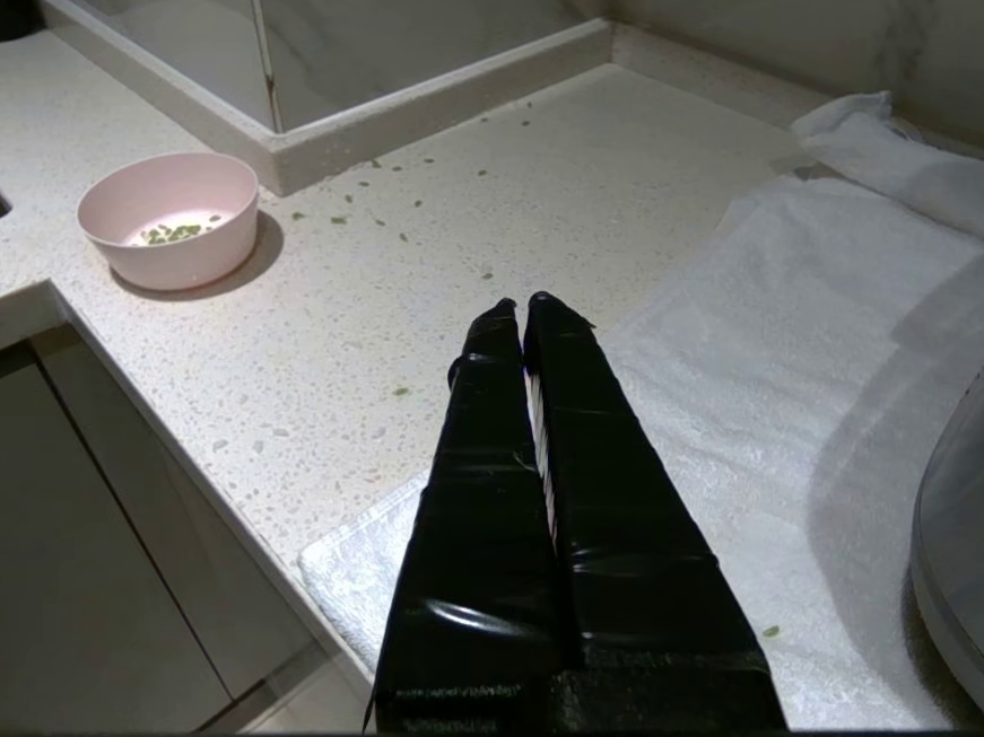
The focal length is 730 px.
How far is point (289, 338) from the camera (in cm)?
46.5
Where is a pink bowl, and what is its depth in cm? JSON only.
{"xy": [196, 184], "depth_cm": 55.6}
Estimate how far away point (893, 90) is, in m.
0.609
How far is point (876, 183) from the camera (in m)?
0.553
